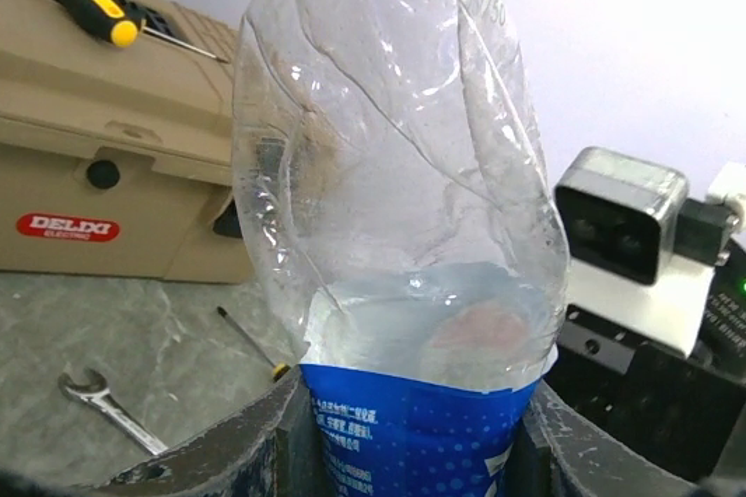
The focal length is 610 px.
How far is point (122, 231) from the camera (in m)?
0.539
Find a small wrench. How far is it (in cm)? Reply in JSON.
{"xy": [91, 394], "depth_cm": 47.8}
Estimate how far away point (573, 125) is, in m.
0.703
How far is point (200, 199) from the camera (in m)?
0.552
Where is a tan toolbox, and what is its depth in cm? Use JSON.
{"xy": [45, 135], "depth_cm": 41.5}
